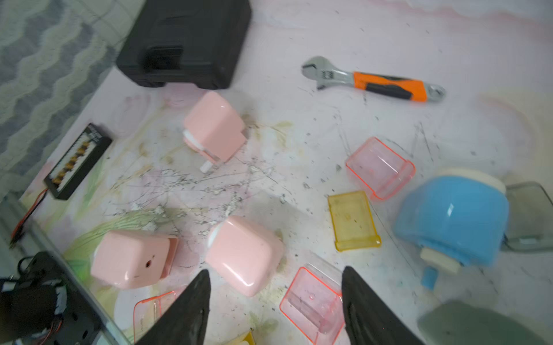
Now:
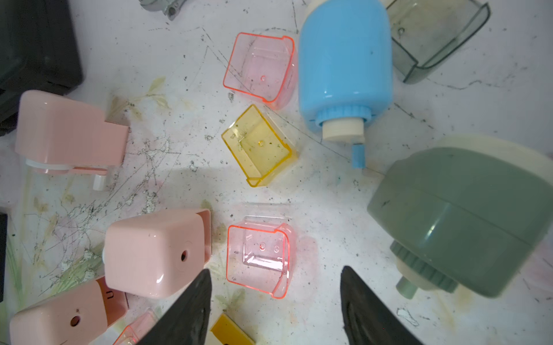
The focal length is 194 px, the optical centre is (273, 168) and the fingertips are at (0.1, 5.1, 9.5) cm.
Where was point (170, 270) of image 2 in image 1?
[261, 281]
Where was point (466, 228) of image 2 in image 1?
out of view
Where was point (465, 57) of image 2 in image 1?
[544, 257]
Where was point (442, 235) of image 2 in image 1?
out of view
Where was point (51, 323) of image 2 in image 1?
[139, 256]
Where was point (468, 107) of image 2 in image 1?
[534, 296]
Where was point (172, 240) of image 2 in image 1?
[271, 259]
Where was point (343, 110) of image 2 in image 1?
[446, 249]
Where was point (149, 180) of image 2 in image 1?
[241, 186]
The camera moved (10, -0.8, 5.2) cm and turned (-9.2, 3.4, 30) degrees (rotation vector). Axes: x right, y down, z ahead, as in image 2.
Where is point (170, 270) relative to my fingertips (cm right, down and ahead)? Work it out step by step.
Match in image 1: (261, 281)
Lens distortion: small
With the camera's turn undone = (261, 281) rotated by (9.2, -3.4, -30) degrees = (297, 238)
Parallax in x = 297 - 170 = 127 px
Pixels from centre = 297 - 273 = 24 px
Depth = (focal length * move right - pixels from centre * move ahead) / parallax = (194 * 10 - 24 * 5.2) / 127 = (1940 - 124.8) / 127 = 1815.2 / 127 = 14.3 cm
Right of the camera ~ -7.6 cm
Down from the camera ~ 7.0 cm
Offset = (right, down, depth) - fingertips = (-7.6, 7.0, 14.3) - (0.1, 5.1, 9.5) = (-7.7, 1.9, 4.8) cm
Would closing now pinch that exact spot? no
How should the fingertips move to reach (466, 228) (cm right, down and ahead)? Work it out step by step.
Match in image 1: out of view, so can't triangulate
Depth ~ 8.9 cm
Right of the camera ~ 8.9 cm
Down from the camera ~ 2.6 cm
Offset = (right, down, depth) - fingertips = (8.9, 2.6, 8.9) - (0.1, 5.1, 9.5) = (8.8, -2.5, -0.6) cm
Would closing now pinch that exact spot? no
